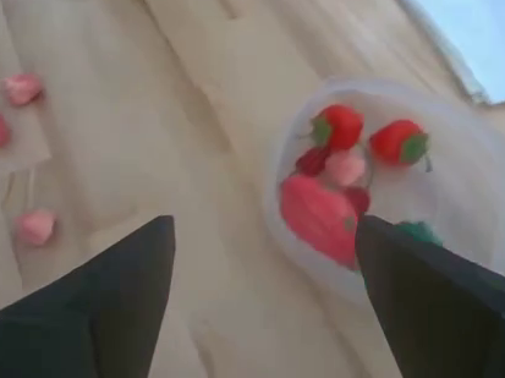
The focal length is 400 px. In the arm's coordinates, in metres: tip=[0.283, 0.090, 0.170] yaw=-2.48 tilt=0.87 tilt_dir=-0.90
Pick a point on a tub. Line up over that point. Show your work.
Tub: at (459, 203)
Where the gripper would land: (250, 318)
Error right in the picture ≈ 0.170 m
Error up in the picture ≈ 0.088 m
Picture right, in the arm's axes = (cos(yaw), sin(yaw)) = (cos(-2.48), sin(-2.48)) = (-0.789, -0.614)
Picture up, in the arm's axes = (-sin(yaw), cos(yaw)) = (0.614, -0.789)
Move = error right · picture right + error up · picture up = 0.170 · (-0.789, -0.614) + 0.088 · (0.614, -0.789) = (-0.080, -0.174) m
Goal = tip + move = (0.283, 0.090) + (-0.080, -0.174) = (0.203, -0.084) m
Distance to move = √((-0.080)² + (-0.174)²) = 0.192 m
Already lined up (within 0.02 m)? 0.192 ≥ 0.02, so no
